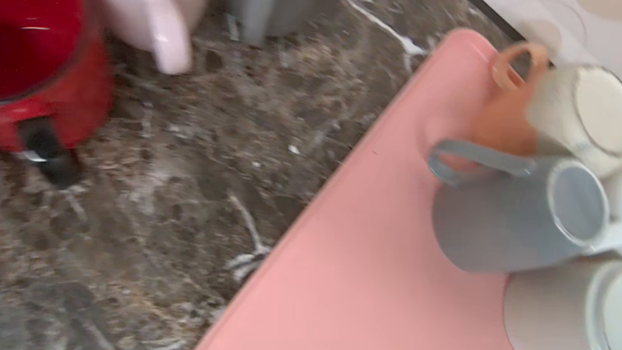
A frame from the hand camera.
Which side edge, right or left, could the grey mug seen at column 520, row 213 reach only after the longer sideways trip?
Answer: left
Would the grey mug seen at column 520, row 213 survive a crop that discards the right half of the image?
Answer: no
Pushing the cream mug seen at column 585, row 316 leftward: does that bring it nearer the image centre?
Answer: yes
